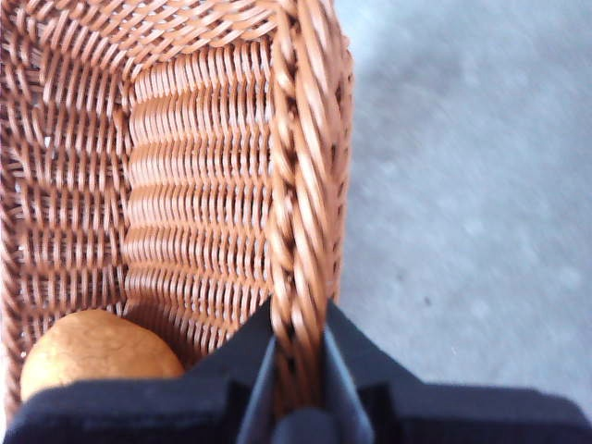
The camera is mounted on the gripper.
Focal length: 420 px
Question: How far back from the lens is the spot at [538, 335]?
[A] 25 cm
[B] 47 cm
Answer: A

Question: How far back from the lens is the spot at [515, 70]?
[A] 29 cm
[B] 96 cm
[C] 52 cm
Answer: A

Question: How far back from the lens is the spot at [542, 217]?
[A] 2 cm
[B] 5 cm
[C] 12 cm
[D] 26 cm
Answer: D

